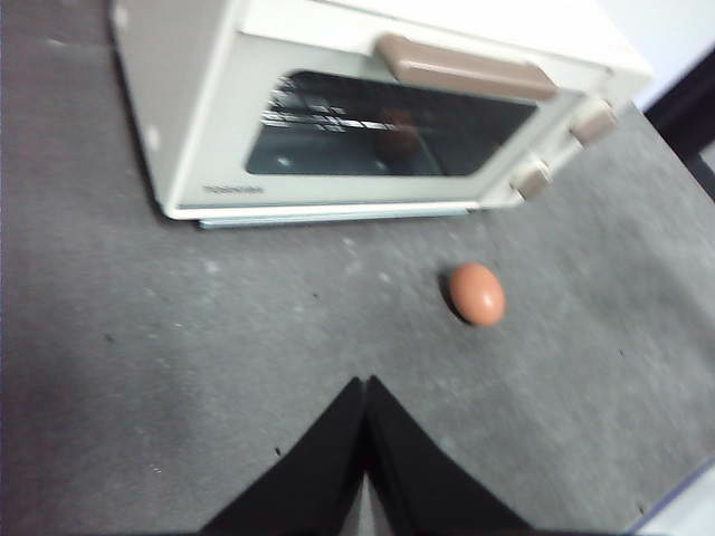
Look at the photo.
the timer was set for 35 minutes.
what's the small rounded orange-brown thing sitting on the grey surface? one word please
egg
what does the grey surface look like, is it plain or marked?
it's a mottled dark grey with some small dark specks scattered on it.
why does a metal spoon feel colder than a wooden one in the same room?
metal conducts heat away from your hand faster than wood does.
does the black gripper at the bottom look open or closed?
it looks closed
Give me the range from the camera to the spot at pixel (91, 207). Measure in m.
0.348 m
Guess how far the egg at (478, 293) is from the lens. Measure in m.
0.441 m
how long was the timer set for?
it was set for 35 minutes.
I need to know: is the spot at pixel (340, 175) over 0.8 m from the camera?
no
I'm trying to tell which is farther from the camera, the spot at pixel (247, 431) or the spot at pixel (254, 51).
the spot at pixel (247, 431)
